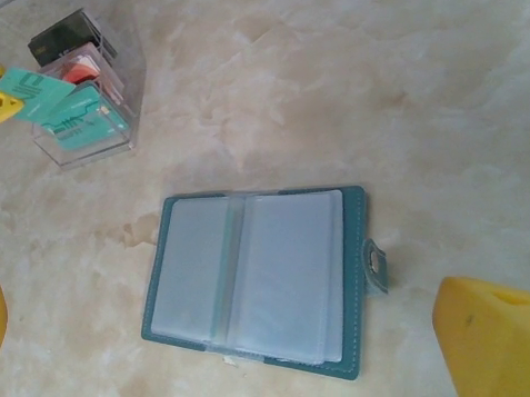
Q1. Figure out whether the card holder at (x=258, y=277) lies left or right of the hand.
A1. right

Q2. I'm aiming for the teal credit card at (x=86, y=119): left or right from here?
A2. left

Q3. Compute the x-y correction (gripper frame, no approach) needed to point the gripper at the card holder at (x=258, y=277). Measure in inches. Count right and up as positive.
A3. 1.0, -4.9

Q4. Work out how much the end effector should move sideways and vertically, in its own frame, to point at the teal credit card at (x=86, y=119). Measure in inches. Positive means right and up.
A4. -4.9, -3.8

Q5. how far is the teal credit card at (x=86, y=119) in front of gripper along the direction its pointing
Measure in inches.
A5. 12.4

